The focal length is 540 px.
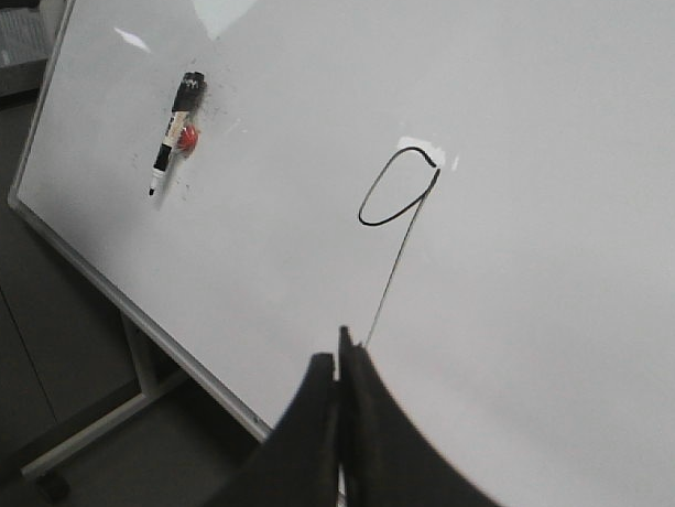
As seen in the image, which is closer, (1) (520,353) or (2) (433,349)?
(1) (520,353)

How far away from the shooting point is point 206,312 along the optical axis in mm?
575

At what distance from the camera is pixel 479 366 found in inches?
15.75

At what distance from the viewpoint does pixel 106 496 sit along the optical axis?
117.9 centimetres

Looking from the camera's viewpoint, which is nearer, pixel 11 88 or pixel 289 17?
pixel 289 17

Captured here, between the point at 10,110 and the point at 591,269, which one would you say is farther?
the point at 10,110

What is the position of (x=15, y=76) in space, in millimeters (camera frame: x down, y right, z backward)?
(-259, -471, -793)

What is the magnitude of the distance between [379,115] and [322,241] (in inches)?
4.80

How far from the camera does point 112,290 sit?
673 millimetres

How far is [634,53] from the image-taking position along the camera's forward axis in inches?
13.79

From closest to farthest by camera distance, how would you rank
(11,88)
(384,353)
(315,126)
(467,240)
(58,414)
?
1. (467,240)
2. (384,353)
3. (315,126)
4. (11,88)
5. (58,414)

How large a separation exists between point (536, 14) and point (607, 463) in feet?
1.00

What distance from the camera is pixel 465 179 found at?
0.41 meters

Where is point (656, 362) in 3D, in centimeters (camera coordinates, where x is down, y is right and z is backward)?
(6.6, 19.4, -33.5)

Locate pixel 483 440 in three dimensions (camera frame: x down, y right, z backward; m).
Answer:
(0.134, 0.105, -0.396)

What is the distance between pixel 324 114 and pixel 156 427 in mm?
1053

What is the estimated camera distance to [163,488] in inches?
46.99

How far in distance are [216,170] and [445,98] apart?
26.4 cm

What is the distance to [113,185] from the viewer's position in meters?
0.68

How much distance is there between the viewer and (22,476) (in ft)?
3.86

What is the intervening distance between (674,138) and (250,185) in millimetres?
361

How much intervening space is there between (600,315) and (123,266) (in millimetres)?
533

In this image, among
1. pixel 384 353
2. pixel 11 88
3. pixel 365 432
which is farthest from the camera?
pixel 11 88
